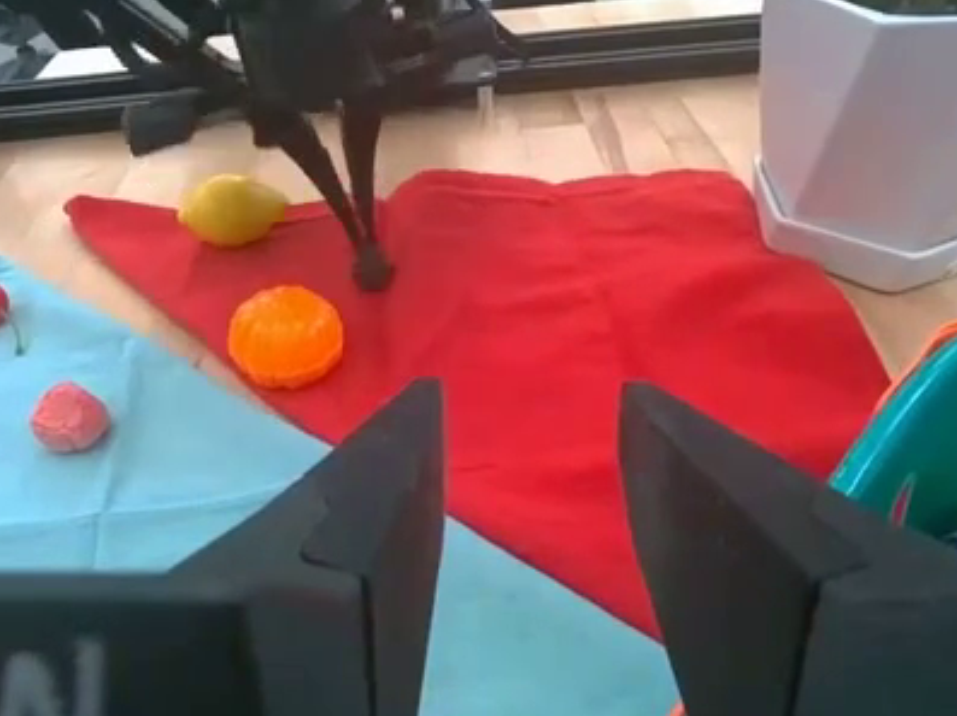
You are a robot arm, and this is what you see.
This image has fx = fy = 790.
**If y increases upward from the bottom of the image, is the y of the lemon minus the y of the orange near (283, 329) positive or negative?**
Positive

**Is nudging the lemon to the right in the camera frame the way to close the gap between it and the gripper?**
Yes

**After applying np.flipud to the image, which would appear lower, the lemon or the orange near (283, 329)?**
The lemon

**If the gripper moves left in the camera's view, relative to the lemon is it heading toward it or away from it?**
Toward it

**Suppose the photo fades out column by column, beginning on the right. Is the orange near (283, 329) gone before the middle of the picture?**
No

